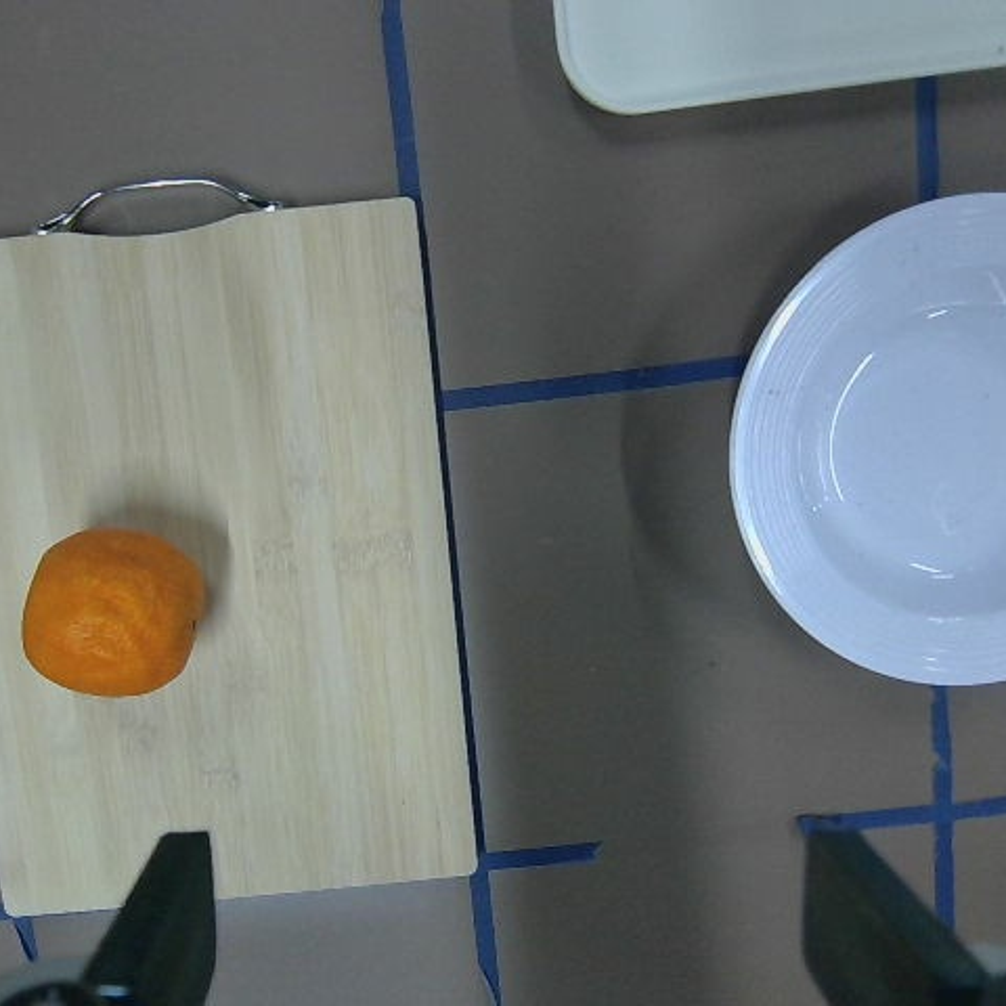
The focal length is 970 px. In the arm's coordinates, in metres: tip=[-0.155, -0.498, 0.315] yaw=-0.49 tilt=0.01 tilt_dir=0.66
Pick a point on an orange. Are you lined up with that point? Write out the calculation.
Orange: pixel (112, 610)
Spot straight below the gripper: (451, 561)
Error right in the image ≈ -0.143 m
Error up in the image ≈ -0.007 m
Image right, in the arm's axes = (cos(yaw), sin(yaw)) = (cos(-0.49), sin(-0.49)) = (0.882, -0.471)
Image up, in the arm's axes = (-sin(yaw), cos(yaw)) = (0.471, 0.882)
Move = error right * image right + error up * image up = -0.143 * (0.882, -0.471) + (-0.007) * (0.471, 0.882) = (-0.129, 0.061) m
Target = tip + move = (-0.155, -0.498) + (-0.129, 0.061) = (-0.284, -0.437) m
Distance to move = sqrt((-0.129)^2 + 0.061^2) = 0.143 m
Lined up (within 0.02 m)? 0.143 >= 0.02, so no
